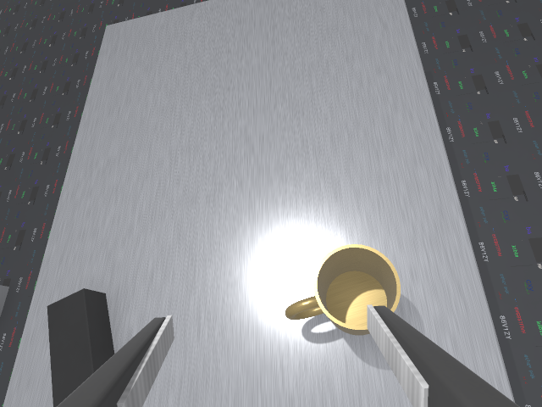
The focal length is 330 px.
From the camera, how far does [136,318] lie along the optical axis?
16.87 inches

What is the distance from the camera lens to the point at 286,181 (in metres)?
0.46

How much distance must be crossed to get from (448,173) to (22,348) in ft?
1.98

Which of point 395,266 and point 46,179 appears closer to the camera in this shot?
point 395,266

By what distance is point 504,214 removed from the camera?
1049 millimetres

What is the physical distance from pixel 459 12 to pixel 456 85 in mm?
394

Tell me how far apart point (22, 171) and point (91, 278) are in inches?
61.06

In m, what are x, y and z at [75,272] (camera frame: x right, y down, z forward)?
(-0.282, 0.100, 0.478)

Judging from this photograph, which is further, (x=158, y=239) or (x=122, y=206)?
(x=122, y=206)

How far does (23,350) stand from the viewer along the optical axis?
44.8cm

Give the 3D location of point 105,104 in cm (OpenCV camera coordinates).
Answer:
(-30.4, -18.1, 61.0)

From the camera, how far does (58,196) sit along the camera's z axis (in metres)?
1.52

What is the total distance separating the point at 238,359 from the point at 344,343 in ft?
0.40

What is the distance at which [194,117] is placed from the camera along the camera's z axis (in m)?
0.55

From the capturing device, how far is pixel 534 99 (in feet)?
3.86

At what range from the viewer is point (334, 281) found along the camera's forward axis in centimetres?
38.6

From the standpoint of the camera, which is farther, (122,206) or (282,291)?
(122,206)
